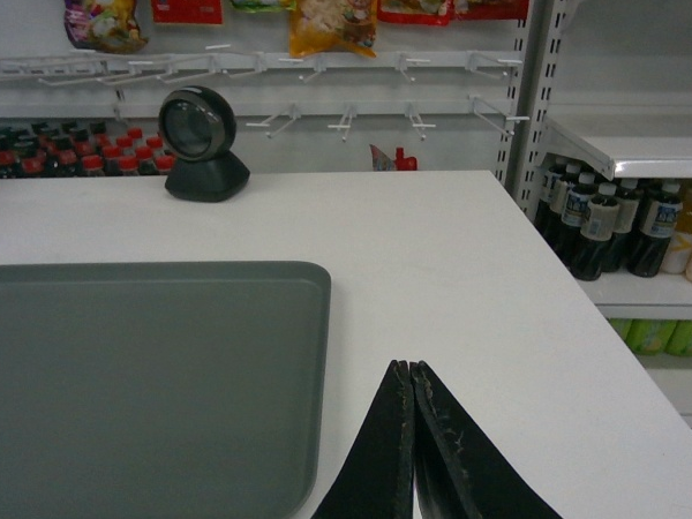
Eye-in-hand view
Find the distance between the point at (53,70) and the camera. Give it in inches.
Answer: 40.7 inches
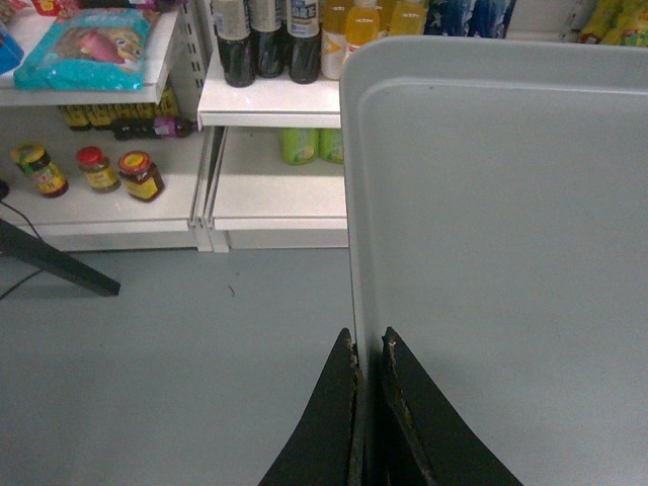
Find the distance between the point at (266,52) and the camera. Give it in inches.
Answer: 33.1 inches
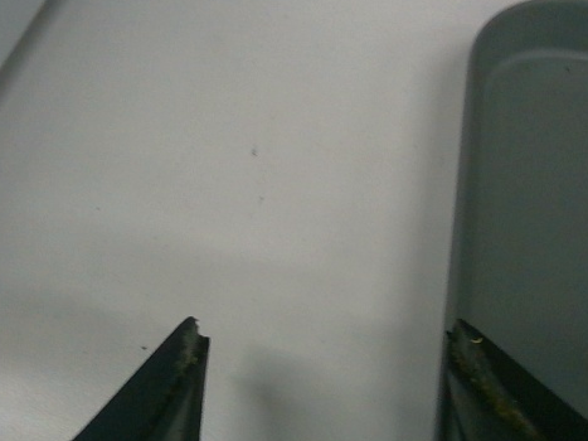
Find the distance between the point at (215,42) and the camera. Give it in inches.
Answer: 7.4 inches
